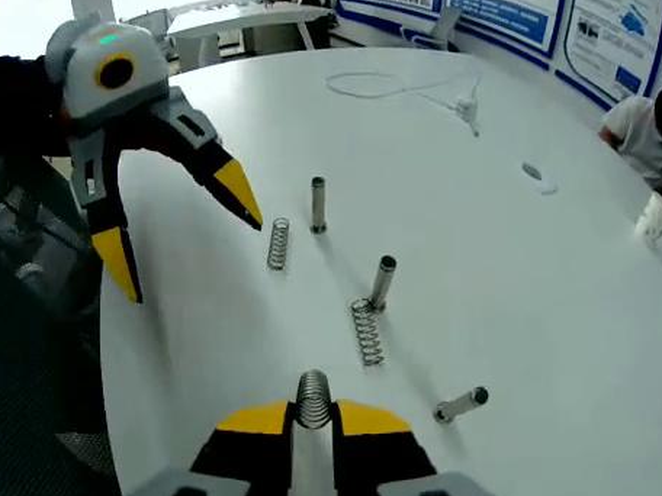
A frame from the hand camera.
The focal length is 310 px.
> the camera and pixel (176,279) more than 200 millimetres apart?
yes
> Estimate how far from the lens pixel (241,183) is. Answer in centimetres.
I'd say 18.9 centimetres.
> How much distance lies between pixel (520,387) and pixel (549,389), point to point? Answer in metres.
They're about 0.035 metres apart.
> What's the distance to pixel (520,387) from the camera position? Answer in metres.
Roughly 0.198 metres.
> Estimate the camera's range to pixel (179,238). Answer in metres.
Roughly 0.284 metres.
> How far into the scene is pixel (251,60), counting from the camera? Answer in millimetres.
Somewhere near 701 millimetres.
